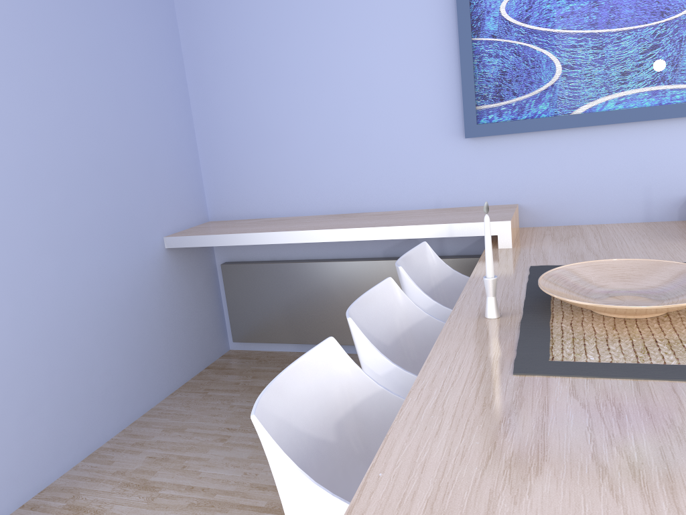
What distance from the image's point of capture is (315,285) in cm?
341

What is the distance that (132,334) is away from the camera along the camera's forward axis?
9.79ft

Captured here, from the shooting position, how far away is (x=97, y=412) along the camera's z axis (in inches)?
108

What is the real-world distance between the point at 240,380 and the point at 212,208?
1051 mm

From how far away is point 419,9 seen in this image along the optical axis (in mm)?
2937

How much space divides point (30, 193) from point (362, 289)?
5.60 feet

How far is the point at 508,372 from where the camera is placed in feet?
4.58

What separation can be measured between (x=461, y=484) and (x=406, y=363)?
1.08 meters

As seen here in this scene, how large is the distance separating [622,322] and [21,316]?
86.0 inches

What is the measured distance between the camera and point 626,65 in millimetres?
2633

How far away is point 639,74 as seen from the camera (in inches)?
103

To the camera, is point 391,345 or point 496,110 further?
point 496,110

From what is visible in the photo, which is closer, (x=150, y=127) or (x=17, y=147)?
(x=17, y=147)

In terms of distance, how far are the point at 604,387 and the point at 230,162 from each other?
8.77 feet

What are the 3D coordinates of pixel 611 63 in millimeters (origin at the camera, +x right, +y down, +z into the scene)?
(1200, -865, 2650)

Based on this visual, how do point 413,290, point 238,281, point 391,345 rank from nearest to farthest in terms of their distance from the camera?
point 391,345 → point 413,290 → point 238,281

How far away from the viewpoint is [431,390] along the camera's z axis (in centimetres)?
135

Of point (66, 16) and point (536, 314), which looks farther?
point (66, 16)

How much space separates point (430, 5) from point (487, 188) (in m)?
0.95

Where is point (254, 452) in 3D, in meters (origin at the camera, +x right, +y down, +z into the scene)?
(-0.38, 0.84, 2.56)

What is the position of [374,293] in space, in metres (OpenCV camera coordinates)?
(0.11, 0.12, 2.01)

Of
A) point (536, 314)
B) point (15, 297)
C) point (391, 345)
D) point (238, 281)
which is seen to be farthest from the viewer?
point (238, 281)

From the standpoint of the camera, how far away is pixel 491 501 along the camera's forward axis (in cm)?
94
